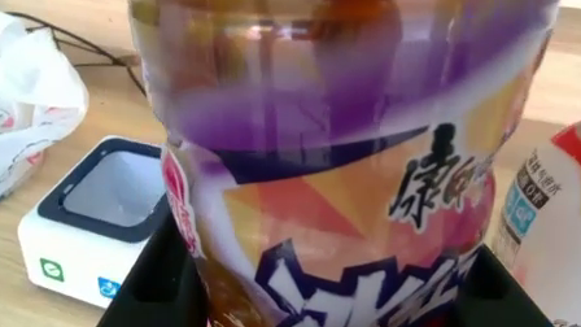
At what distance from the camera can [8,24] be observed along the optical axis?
1.333ft

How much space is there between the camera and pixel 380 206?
0.205 feet

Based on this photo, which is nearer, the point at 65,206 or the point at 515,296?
the point at 515,296

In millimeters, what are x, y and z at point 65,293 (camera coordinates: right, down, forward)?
(-161, 93, 290)

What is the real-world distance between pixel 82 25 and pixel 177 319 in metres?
0.730

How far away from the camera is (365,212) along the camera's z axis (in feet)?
0.204

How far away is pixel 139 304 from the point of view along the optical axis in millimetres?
76

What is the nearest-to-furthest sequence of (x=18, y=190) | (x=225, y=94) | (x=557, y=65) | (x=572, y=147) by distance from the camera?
1. (x=225, y=94)
2. (x=572, y=147)
3. (x=18, y=190)
4. (x=557, y=65)

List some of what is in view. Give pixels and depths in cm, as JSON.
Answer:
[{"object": "scanner", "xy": [101, 221], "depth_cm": 26.5}]

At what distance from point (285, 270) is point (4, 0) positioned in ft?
2.744

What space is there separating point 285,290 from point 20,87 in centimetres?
42.2

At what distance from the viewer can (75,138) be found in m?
0.453

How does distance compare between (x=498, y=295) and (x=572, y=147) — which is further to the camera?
(x=572, y=147)

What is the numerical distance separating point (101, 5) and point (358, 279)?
705mm

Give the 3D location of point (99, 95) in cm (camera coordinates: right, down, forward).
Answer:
(-24.6, -8.7, 53.9)

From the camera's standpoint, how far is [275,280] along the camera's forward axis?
68mm

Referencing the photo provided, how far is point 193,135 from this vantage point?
0.062 metres

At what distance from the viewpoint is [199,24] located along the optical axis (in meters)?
0.053
